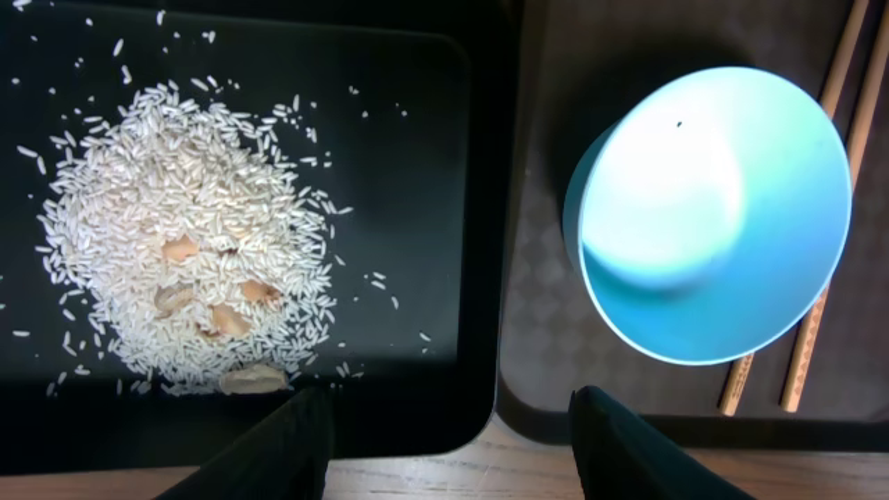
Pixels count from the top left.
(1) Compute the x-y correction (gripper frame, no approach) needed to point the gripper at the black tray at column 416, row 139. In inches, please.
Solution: Left by 0.5 inches; up by 1.1 inches.
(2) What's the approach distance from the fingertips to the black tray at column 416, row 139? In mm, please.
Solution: 132 millimeters.
